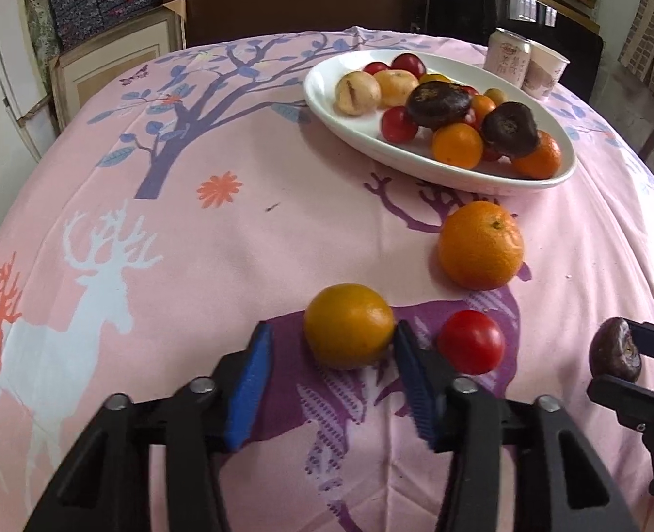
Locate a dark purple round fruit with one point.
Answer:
(616, 350)

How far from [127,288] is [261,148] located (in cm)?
14.0

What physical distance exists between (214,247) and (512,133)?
202mm

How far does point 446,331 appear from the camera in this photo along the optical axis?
121 millimetres

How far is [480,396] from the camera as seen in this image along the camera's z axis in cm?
7.0

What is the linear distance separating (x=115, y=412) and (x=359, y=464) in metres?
0.095

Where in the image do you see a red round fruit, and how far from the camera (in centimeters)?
[470,342], 11.4 centimeters

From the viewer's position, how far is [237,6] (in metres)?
0.707

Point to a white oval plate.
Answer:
[336,71]

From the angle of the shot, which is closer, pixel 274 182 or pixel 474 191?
pixel 474 191

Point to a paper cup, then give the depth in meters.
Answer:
(547,68), 0.268 meters

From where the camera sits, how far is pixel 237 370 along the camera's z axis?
0.290 ft

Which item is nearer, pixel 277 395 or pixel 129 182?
pixel 277 395

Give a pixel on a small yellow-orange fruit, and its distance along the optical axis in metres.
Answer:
(350, 325), 0.108 metres

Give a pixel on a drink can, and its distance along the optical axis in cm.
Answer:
[506,57], 27.6 cm

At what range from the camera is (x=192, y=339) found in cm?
13.6

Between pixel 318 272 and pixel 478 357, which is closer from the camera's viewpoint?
pixel 478 357

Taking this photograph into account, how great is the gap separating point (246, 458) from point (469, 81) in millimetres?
407

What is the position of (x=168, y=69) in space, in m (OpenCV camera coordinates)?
(-0.253, -0.308, 0.347)

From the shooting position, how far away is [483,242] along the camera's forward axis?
0.407 feet

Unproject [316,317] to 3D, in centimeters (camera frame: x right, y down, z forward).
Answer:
(-0.4, 2.0, 11.4)

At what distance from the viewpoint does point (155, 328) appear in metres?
0.137

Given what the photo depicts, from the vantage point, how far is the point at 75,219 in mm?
175
